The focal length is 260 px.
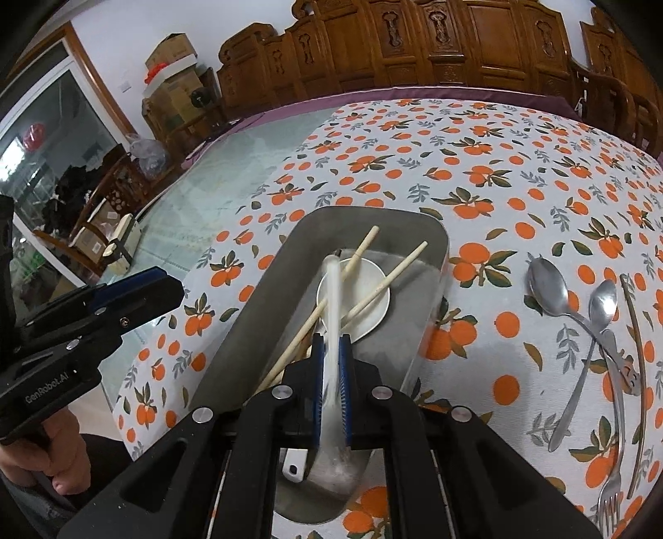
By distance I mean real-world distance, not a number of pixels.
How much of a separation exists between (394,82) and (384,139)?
2.906ft

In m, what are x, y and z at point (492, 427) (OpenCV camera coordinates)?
(0.105, 0.095, 0.119)

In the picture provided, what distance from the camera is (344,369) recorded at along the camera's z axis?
0.093 m

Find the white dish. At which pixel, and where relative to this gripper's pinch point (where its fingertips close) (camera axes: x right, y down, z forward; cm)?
[373, 303], offset (3.1, -1.9, 5.5)

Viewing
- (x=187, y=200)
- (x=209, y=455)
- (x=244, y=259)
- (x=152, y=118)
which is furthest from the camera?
(x=152, y=118)

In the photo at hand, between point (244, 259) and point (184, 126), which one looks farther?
point (184, 126)

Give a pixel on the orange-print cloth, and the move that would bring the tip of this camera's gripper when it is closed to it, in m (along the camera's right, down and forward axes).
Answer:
[497,166], offset (0.209, -0.179, 0.117)

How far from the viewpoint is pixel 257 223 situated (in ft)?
1.090

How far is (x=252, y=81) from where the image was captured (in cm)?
121.3

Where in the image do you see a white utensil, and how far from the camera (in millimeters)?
(334,299), 139 millimeters

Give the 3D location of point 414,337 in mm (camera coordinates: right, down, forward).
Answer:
(61, 41, 174)

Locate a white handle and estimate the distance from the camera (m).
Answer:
[295, 467], 0.136 m

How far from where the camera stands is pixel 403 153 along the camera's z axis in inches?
12.53

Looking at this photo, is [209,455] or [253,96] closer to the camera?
[209,455]

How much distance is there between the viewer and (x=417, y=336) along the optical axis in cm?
17.3

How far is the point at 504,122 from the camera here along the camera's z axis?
0.988 ft

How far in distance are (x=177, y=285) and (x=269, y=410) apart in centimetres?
9.0

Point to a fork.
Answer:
(610,492)

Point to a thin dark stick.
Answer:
(636, 332)

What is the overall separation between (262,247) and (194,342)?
13.7 cm

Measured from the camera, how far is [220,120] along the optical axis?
1.466m

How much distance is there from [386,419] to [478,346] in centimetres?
12.1

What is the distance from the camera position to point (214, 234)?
370 mm
